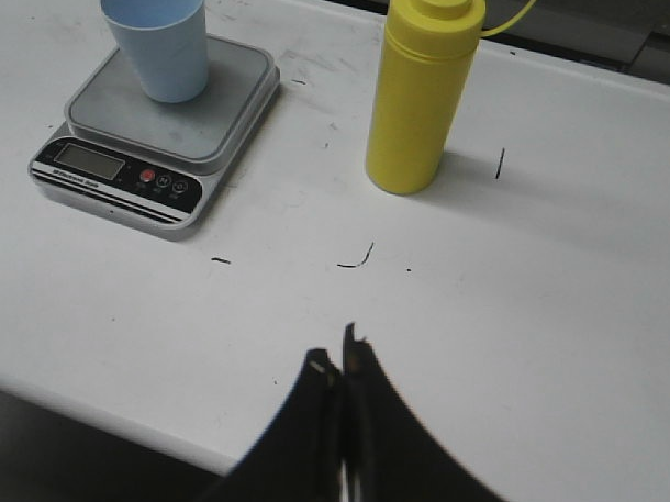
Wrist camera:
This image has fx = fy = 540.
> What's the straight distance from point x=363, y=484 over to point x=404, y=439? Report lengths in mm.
11
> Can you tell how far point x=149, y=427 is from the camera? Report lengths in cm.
35.4
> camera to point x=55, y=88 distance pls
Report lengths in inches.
20.1
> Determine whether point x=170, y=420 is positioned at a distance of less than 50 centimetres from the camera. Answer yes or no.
yes
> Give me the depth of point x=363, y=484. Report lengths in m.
0.069
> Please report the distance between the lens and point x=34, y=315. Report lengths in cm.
39.1
